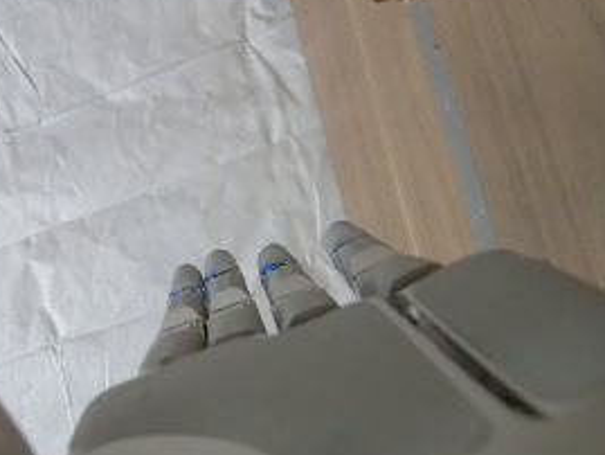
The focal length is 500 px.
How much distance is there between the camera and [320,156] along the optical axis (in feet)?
1.78

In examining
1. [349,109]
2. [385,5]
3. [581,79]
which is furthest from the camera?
[349,109]

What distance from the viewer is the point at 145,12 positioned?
53.2cm

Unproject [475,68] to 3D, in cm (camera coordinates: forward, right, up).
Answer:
(25.3, 7.1, 6.5)

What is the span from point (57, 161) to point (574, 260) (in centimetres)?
47.0

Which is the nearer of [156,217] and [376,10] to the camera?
[376,10]

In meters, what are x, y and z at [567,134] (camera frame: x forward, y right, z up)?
(0.209, 0.086, 0.030)

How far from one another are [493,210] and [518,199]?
0.075ft

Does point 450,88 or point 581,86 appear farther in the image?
point 450,88

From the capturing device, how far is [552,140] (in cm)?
21.7

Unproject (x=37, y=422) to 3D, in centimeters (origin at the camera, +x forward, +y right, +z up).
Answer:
(48.5, -28.2, -19.6)

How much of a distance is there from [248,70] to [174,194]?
0.15 meters

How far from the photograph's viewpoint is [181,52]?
53.7 centimetres

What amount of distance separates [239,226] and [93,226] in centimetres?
15.9

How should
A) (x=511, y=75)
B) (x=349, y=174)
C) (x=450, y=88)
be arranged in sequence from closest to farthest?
(x=511, y=75)
(x=450, y=88)
(x=349, y=174)

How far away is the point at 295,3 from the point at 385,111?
21.5 cm

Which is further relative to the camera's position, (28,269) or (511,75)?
(28,269)

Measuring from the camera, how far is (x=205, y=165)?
1.737ft

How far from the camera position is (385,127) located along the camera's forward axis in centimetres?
37.9

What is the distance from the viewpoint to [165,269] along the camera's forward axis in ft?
1.69

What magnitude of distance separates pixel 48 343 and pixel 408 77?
16.49 inches

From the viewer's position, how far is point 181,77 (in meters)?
0.54

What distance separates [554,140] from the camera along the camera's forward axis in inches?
8.51
